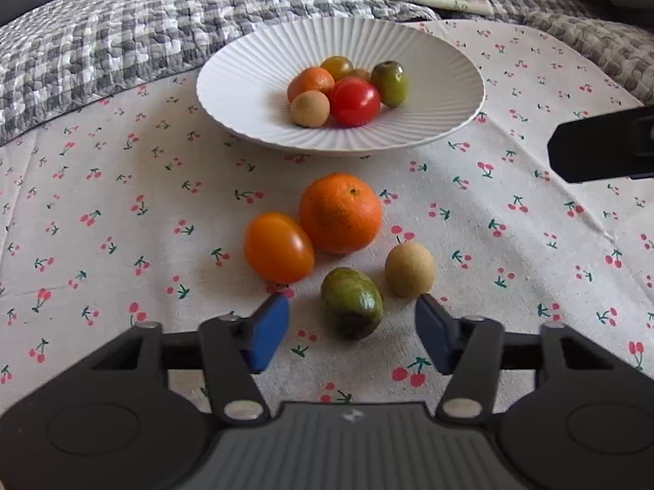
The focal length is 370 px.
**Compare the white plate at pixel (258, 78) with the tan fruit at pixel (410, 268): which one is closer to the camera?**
the tan fruit

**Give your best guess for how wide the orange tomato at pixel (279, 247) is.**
0.039 metres

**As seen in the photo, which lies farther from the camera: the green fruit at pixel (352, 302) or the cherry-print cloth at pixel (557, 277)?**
the cherry-print cloth

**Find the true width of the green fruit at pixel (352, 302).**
0.026 metres

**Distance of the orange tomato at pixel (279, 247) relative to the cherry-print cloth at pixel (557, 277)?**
0.154 metres

